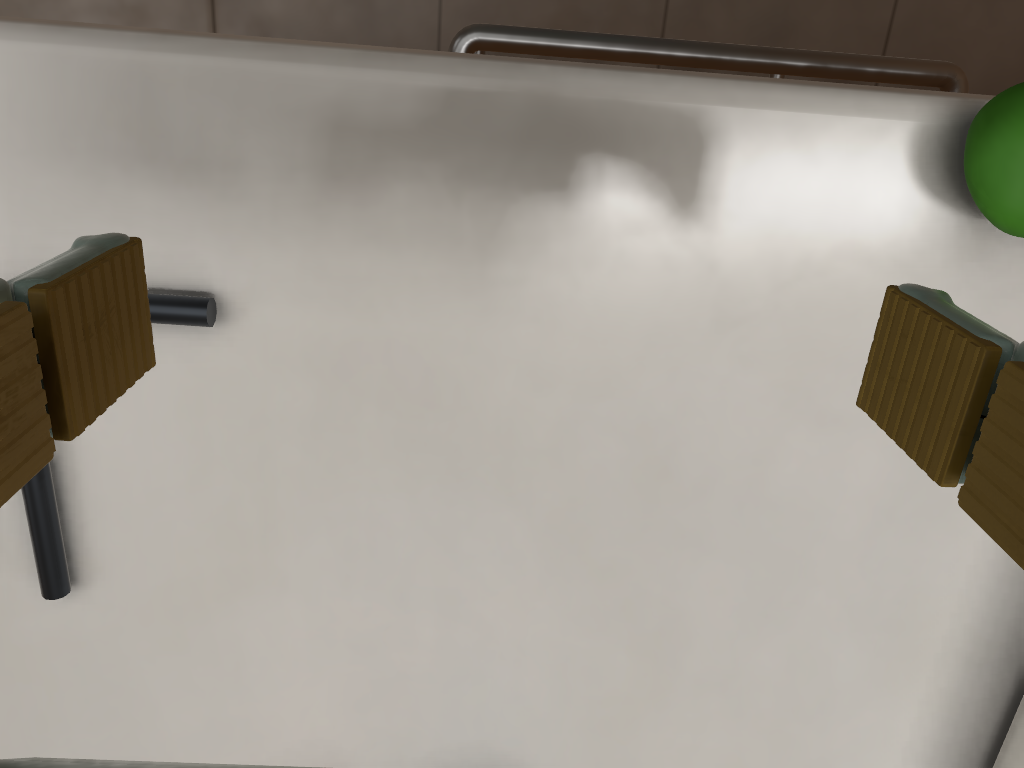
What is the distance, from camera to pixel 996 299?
0.33m

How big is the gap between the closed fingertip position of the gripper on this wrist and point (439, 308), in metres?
0.13

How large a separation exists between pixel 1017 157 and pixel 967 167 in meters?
0.02

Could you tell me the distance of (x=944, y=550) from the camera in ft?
1.22

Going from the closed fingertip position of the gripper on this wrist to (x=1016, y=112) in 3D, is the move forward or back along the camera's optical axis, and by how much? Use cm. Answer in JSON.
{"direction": "forward", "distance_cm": 7.1}

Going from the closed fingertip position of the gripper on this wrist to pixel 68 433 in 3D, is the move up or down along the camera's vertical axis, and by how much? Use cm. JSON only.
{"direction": "down", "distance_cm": 2.5}

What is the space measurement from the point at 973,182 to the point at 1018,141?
0.71 inches

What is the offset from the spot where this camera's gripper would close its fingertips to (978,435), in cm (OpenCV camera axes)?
(9.6, 2.6, -3.1)

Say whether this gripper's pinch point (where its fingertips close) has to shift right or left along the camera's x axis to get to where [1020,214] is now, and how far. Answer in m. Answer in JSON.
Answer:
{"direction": "right", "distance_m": 0.173}

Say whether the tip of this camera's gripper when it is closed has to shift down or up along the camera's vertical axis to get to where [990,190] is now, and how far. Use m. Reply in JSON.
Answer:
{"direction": "up", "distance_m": 0.051}

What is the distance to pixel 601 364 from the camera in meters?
0.33

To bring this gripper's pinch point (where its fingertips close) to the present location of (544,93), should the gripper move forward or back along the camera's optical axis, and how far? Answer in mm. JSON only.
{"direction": "forward", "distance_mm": 93}

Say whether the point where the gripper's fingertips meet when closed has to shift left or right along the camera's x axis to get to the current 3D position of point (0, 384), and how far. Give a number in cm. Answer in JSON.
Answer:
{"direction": "left", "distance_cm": 8.8}

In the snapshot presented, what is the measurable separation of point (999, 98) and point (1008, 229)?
0.147 feet

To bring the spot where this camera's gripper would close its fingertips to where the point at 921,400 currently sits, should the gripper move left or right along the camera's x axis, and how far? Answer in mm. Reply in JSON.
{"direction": "right", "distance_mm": 89}

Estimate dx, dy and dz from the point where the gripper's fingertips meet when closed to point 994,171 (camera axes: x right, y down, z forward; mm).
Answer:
(161, -57, 74)

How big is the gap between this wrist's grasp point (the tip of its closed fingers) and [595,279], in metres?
0.13

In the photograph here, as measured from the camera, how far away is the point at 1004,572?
0.38 meters

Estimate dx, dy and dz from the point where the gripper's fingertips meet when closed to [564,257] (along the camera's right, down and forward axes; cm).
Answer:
(1.9, -3.4, 11.7)

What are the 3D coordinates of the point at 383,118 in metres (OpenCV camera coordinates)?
(-0.047, -0.097, 0.295)
